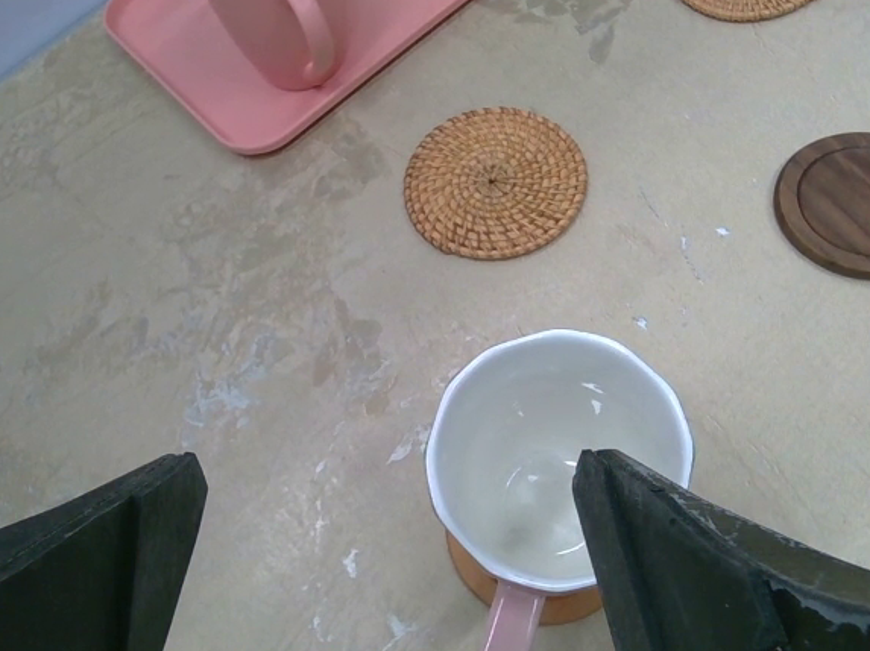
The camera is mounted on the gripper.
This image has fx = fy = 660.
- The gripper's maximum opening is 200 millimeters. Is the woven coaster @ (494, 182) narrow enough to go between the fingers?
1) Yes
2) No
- 1) Yes
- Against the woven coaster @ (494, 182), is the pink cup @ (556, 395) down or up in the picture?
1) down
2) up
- 1) down
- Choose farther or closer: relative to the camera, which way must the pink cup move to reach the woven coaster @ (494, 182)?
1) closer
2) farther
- 2) farther
